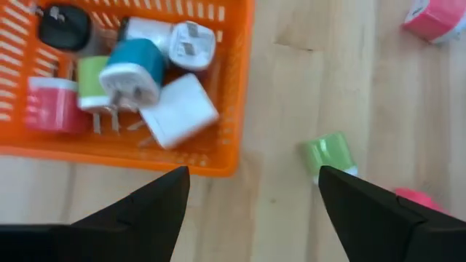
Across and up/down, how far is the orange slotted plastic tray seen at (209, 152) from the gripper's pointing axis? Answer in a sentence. It's 0.030 m to the left and 0.021 m down in the gripper's frame.
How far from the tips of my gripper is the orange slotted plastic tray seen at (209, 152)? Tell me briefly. Estimated at 0.078 m.
